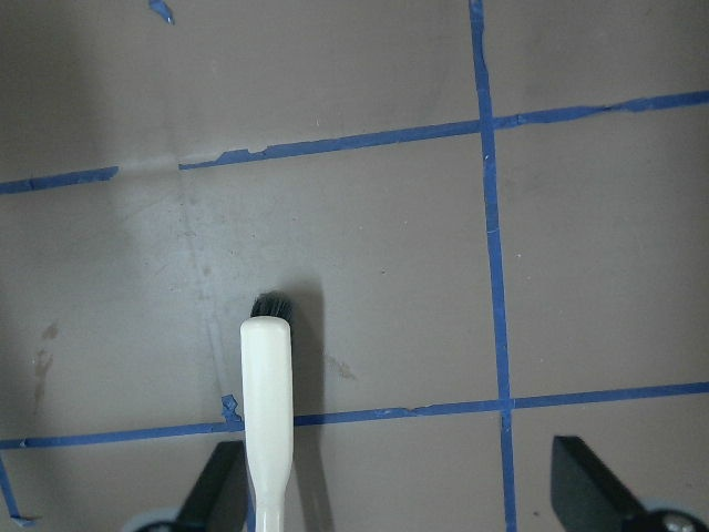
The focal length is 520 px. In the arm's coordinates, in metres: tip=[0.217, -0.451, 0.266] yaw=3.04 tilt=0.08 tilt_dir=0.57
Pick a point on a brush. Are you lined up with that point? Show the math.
Brush: pixel (267, 409)
Spot straight below the gripper: (392, 280)
Offset right in the picture ≈ -0.100 m
Offset up in the picture ≈ -0.094 m
Picture right, in the arm's axes = (cos(yaw), sin(yaw)) = (cos(3.04), sin(3.04)) = (-0.995, 0.101)
Picture up, in the arm's axes = (-sin(yaw), cos(yaw)) = (-0.101, -0.995)
Move = offset right · picture right + offset up · picture up = -0.100 · (-0.995, 0.101) + (-0.094) · (-0.101, -0.995) = (0.109, 0.083) m
New position = tip + move = (0.217, -0.451) + (0.109, 0.083) = (0.326, -0.368) m
Distance to move = √(0.109² + 0.083²) = 0.137 m
Lined up (within 0.02 m)? 0.137 ≥ 0.02, so no
